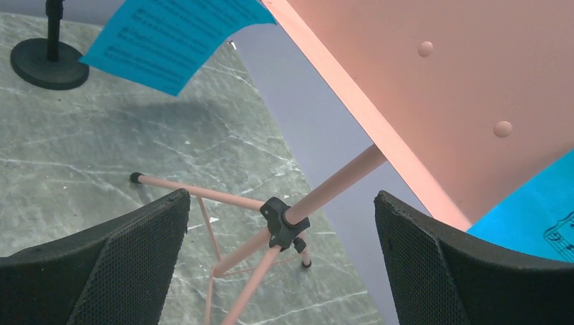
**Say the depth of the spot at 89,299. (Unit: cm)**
8.0 centimetres

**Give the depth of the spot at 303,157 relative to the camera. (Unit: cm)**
80.9 centimetres

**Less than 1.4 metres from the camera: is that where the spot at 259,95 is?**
Yes

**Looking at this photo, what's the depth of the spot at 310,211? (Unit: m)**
0.335 metres

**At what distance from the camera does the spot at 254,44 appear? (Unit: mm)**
887 millimetres

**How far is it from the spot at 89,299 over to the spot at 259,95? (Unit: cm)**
83.0 centimetres

